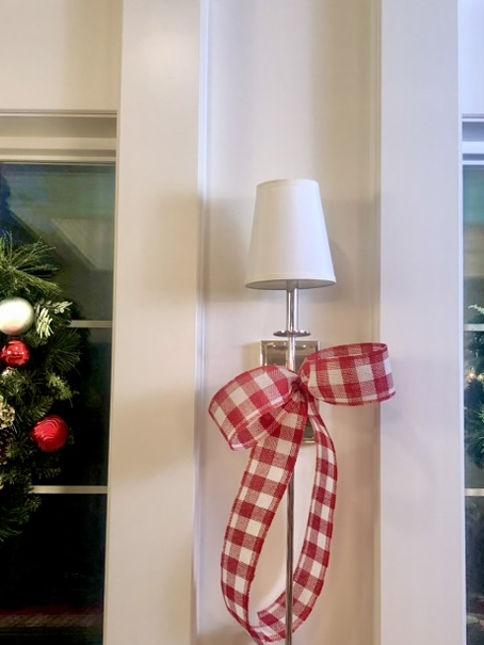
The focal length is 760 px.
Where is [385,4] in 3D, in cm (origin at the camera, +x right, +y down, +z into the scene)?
(27, -58, 142)

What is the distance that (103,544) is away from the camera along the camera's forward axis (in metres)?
1.48

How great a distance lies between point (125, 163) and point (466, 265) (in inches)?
26.7

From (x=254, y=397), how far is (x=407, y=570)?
0.41m

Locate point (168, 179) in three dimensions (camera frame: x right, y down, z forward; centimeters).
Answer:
(-13, -26, 139)

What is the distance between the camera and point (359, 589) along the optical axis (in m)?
1.34

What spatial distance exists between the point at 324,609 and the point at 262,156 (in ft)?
2.79

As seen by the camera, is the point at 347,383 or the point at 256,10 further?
the point at 256,10

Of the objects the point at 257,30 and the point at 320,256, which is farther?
the point at 257,30

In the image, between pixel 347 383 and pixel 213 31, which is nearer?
pixel 347 383

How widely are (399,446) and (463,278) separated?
0.33 m

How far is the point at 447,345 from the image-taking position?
4.38ft

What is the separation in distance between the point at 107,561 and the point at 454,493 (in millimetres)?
620

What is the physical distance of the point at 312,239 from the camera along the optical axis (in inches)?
48.7

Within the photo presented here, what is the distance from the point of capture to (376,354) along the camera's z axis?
124cm

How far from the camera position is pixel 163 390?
134 centimetres

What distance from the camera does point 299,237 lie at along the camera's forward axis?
4.04ft

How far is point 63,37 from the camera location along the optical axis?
1.48 m

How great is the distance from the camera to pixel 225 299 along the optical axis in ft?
4.67

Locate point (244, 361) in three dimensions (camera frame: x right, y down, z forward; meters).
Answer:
(0.01, 0.07, 1.41)

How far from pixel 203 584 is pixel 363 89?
0.97m
